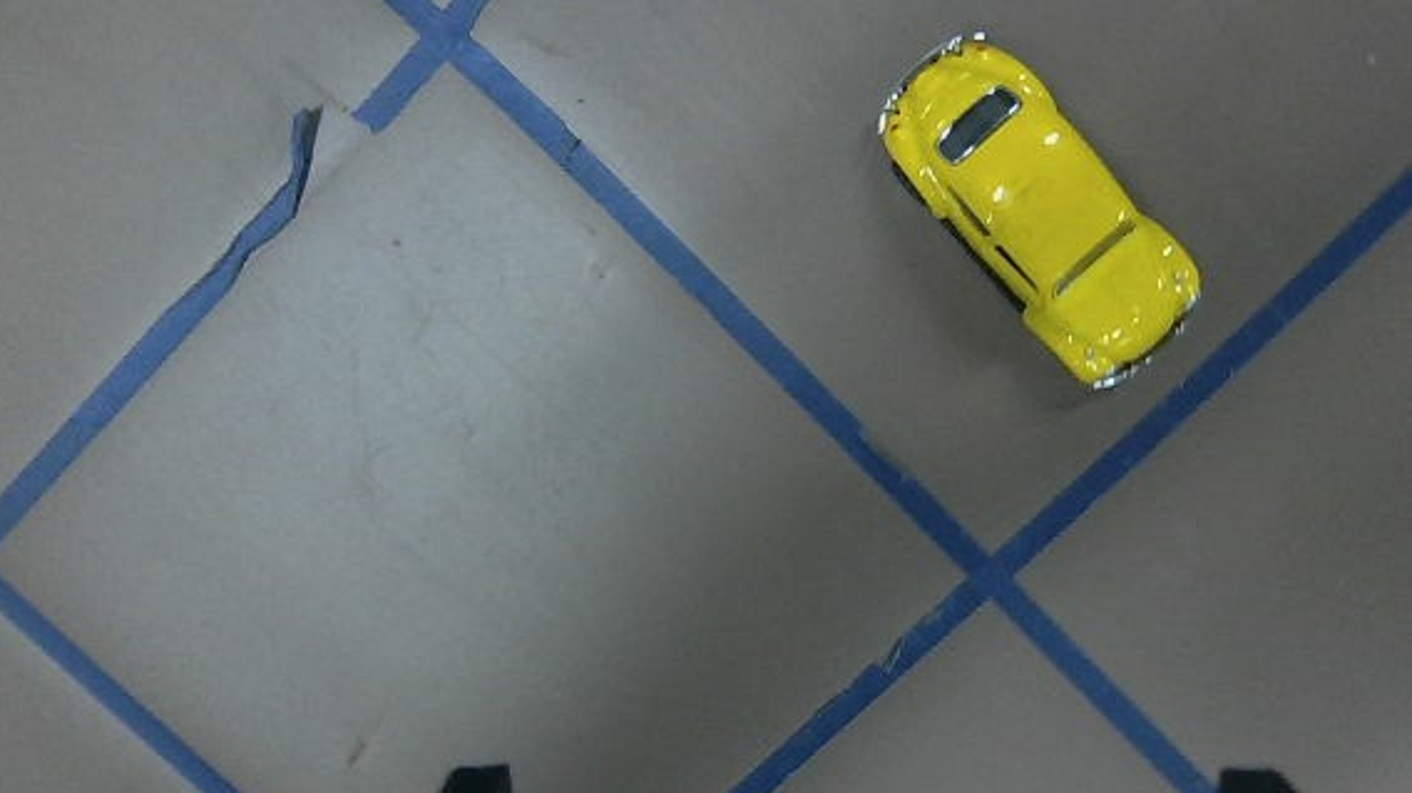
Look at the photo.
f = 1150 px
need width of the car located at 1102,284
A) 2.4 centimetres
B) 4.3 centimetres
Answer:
B) 4.3 centimetres
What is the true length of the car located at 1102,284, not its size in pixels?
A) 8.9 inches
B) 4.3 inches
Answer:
B) 4.3 inches
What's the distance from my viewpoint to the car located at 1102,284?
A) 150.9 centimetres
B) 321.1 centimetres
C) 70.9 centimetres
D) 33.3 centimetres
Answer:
D) 33.3 centimetres
